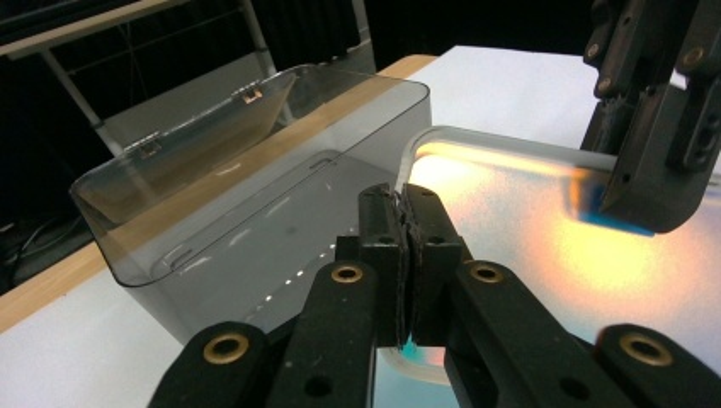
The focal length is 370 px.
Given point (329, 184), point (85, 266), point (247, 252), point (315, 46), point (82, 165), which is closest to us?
point (247, 252)

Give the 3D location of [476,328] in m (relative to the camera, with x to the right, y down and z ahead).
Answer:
(0.020, 0.021, 0.062)

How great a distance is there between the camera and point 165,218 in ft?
1.07

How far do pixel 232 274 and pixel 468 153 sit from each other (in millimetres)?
145

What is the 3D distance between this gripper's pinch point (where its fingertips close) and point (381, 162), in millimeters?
139

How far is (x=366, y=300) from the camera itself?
6.4cm

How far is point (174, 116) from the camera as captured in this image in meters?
1.59

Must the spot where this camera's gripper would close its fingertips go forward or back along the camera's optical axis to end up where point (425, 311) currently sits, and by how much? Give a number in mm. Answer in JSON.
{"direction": "back", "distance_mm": 33}

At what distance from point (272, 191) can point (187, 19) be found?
1.52m

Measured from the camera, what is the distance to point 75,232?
5.087ft

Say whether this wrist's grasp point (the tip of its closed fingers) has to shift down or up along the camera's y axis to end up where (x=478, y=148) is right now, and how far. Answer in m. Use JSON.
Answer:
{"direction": "up", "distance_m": 0.021}

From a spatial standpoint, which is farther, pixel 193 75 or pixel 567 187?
pixel 193 75

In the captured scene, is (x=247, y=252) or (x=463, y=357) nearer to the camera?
(x=463, y=357)

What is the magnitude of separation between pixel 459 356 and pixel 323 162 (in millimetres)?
341

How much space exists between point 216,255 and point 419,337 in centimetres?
13.2

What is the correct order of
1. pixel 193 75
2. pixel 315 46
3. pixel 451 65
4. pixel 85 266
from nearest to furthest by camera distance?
pixel 85 266, pixel 451 65, pixel 193 75, pixel 315 46

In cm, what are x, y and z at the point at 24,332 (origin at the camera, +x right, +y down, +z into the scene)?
(-27.0, 10.4, 29.6)

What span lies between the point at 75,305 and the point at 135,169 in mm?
130

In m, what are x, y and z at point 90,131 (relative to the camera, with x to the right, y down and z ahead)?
(-1.014, -0.273, 1.383)

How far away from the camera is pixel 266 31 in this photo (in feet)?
5.97

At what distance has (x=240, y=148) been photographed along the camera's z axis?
0.35 metres

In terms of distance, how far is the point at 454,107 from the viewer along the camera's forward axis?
1.435 feet

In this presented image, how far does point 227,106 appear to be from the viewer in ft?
1.08

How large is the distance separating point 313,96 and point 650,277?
336 millimetres

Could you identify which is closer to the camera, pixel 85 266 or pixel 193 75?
pixel 85 266

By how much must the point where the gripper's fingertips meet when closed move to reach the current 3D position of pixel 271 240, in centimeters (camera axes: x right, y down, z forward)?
(-5.9, 1.4, 9.2)

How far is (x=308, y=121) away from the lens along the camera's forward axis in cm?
39.2
